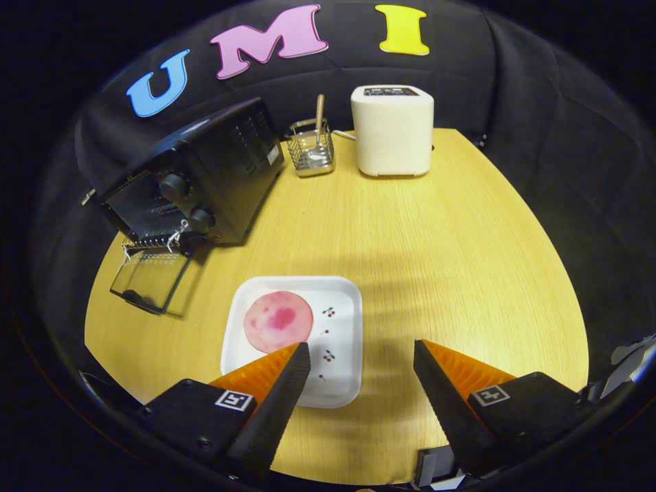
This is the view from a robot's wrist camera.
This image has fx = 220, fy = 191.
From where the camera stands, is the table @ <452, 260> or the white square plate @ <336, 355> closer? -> the white square plate
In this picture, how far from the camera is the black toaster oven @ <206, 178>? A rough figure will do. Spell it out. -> nine inches
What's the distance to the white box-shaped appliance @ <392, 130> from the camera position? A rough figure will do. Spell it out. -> eleven inches
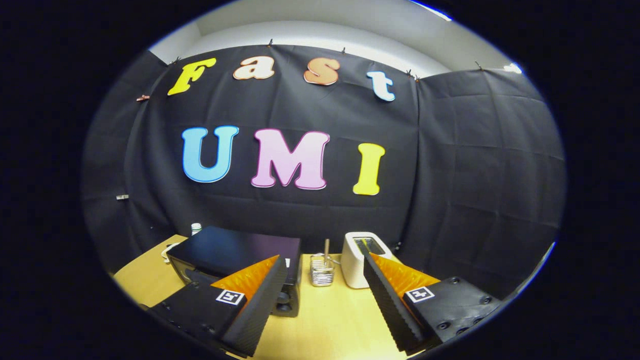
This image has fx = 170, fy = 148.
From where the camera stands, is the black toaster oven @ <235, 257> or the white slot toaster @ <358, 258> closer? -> the black toaster oven
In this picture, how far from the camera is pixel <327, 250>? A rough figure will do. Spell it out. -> twenty-two inches
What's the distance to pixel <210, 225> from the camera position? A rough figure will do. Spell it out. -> twenty-nine inches
